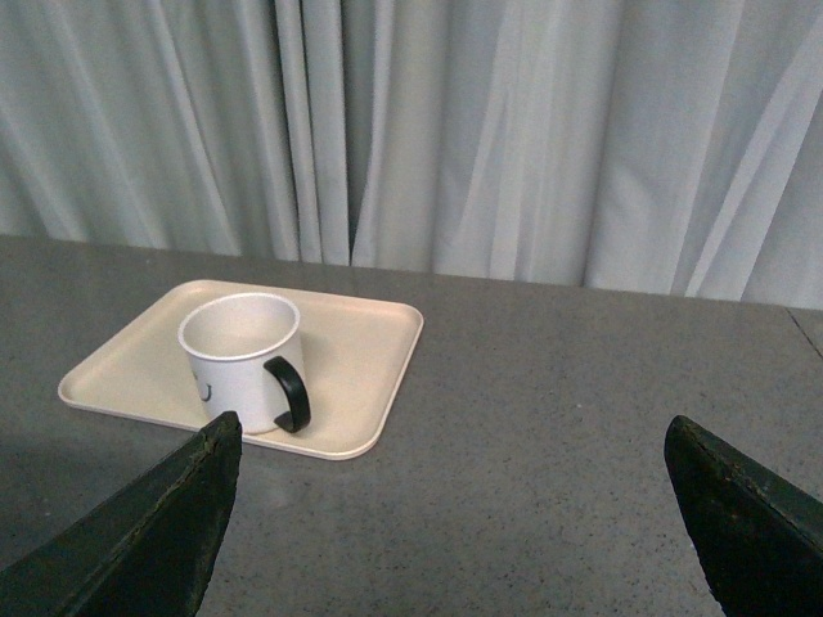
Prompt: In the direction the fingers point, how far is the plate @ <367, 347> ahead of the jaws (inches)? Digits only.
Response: 14.5

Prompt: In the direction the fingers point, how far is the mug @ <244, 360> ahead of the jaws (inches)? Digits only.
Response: 9.3

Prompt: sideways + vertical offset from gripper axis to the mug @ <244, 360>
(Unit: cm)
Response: left 13.3, then down 15.1

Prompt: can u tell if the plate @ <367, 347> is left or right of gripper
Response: left

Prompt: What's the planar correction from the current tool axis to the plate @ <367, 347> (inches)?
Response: left 2.2, then down 8.9

